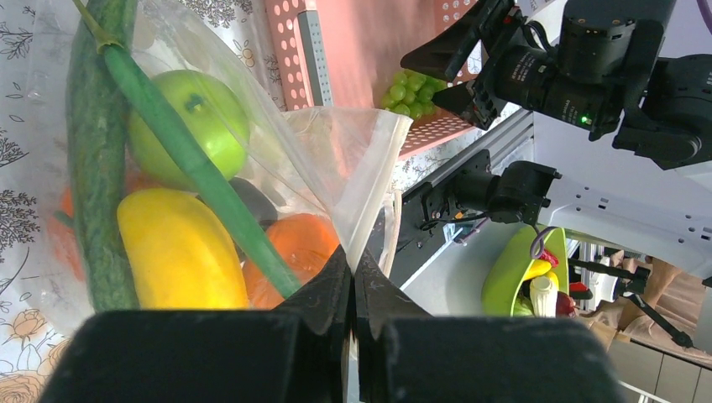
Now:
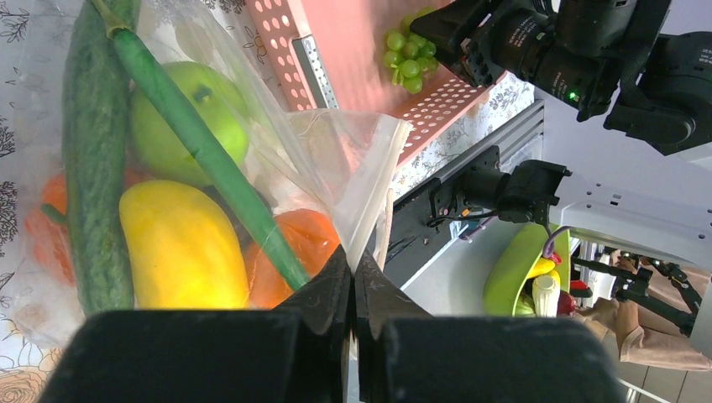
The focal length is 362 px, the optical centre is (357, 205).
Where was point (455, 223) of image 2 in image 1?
[449, 227]
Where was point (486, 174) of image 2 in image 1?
[477, 176]
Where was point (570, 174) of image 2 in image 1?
[560, 176]
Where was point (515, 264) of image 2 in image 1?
[512, 267]
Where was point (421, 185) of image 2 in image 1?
[413, 190]
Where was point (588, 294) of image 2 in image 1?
[589, 295]
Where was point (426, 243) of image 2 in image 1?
[421, 246]
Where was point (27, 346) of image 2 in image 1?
[26, 350]
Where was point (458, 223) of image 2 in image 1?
[451, 227]
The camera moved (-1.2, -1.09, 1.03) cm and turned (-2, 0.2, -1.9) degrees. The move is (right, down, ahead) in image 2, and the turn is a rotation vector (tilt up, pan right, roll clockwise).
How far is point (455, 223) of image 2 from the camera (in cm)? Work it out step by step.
Same point in image 1: (449, 227)
Lens distortion: small
With the camera's turn undone = (449, 227) rotated by (2, -0.2, 1.9) degrees = (447, 217)
Disparity in x = 447 - 455 = -8 px, too small to triangulate
Estimated depth ≈ 61.0 cm
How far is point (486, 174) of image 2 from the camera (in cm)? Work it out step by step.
Same point in image 1: (477, 176)
Lens distortion: small
With the camera's turn undone = (477, 176) rotated by (2, -0.2, 1.9) degrees = (477, 167)
Disparity in x = 477 - 486 = -9 px, too small to triangulate
Estimated depth ≈ 57.0 cm
